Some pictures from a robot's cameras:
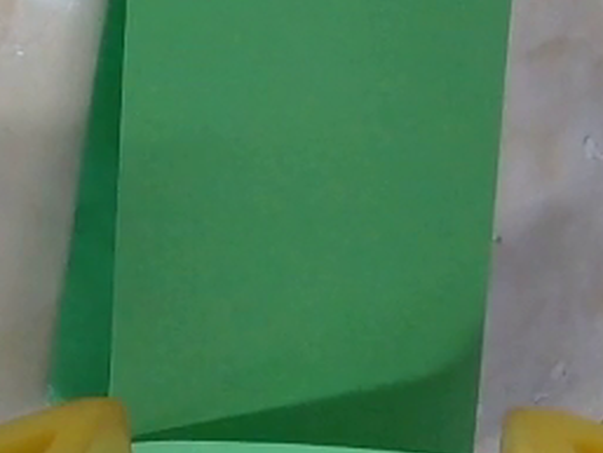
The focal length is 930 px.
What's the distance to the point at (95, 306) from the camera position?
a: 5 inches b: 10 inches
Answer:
a
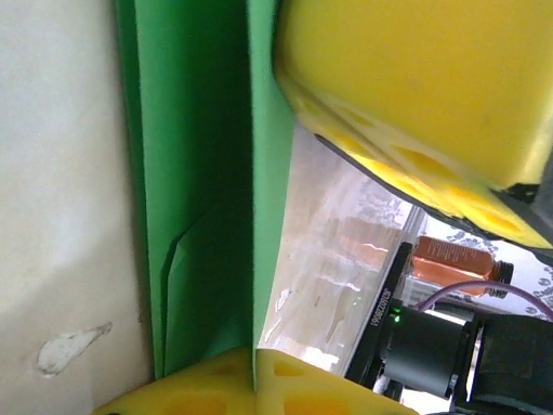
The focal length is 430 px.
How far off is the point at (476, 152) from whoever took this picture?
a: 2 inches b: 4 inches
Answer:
a
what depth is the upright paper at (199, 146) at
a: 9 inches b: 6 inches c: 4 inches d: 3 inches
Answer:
d
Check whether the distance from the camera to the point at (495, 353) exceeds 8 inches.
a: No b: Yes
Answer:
b
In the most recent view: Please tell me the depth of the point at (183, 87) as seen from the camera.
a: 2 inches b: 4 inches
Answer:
a
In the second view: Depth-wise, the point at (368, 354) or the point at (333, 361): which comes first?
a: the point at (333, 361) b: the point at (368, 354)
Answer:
a
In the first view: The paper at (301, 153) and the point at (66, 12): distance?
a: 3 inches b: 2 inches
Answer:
b
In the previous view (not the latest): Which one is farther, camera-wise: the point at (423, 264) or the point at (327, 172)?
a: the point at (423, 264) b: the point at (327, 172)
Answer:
a
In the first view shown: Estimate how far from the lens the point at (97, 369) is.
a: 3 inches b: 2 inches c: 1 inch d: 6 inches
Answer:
d
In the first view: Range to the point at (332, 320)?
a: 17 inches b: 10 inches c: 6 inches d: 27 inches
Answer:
c
